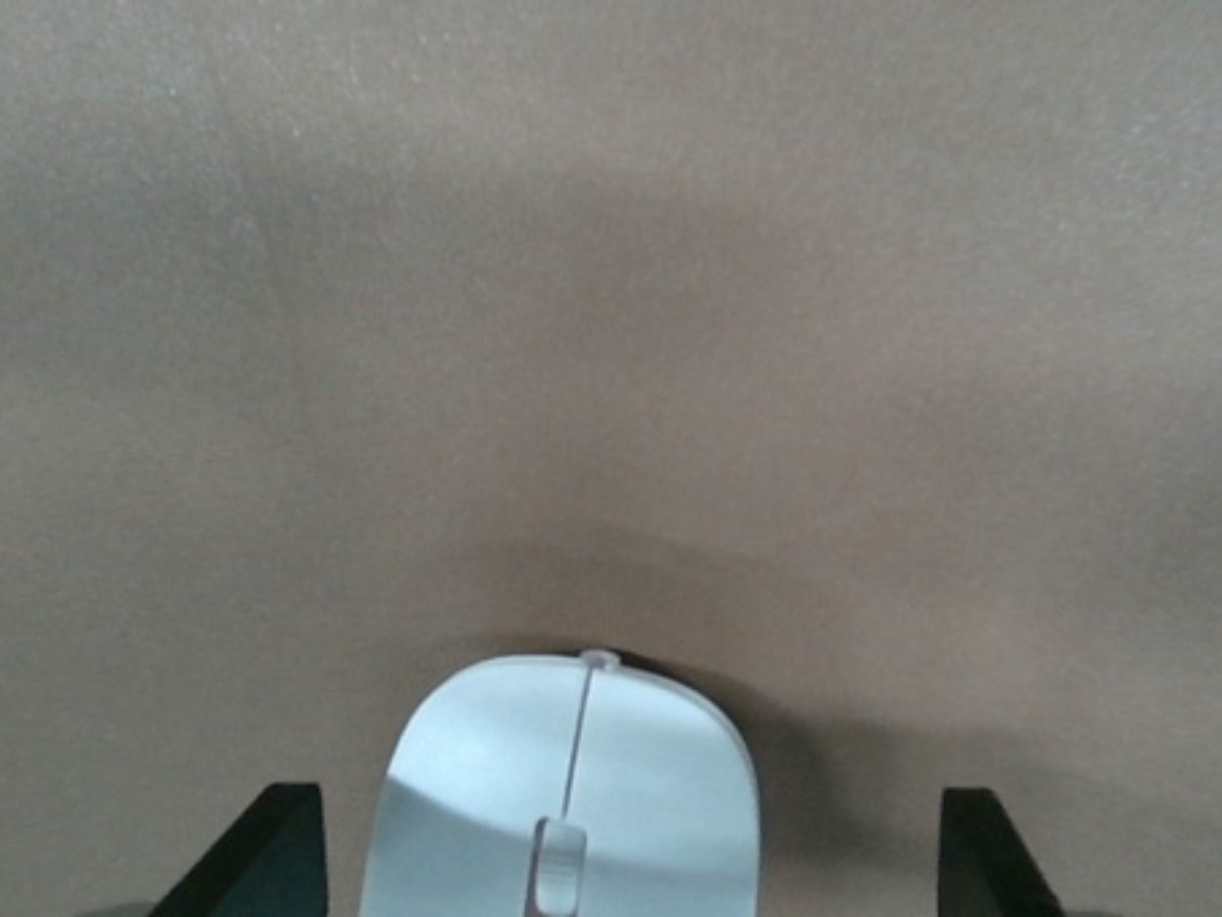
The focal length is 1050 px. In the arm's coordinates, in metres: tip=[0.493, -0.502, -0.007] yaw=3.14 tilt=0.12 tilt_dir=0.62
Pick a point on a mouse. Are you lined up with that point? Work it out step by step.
Mouse: pixel (560, 885)
Where the gripper would land: (632, 848)
Offset right in the image: about -0.006 m
Offset up in the image: about 0.007 m, ignoring height (the point only appears below the landing spot because of the viewpoint)
Image right, in the arm's axes = (cos(yaw), sin(yaw)) = (cos(3.14), sin(3.14)) = (-1.000, 0.002)
Image up, in the arm's axes = (-sin(yaw), cos(yaw)) = (-0.002, -1.000)
Move = offset right * image right + offset up * image up = -0.006 * (-1.000, 0.002) + 0.007 * (-0.002, -1.000) = (0.006, -0.007) m
Goal = tip + move = (0.493, -0.502) + (0.006, -0.007) = (0.499, -0.509) m
Length of the move = sqrt(0.006^2 + (-0.007)^2) = 0.009 m
Lined up (within 0.02 m)? 0.009 < 0.02, so yes
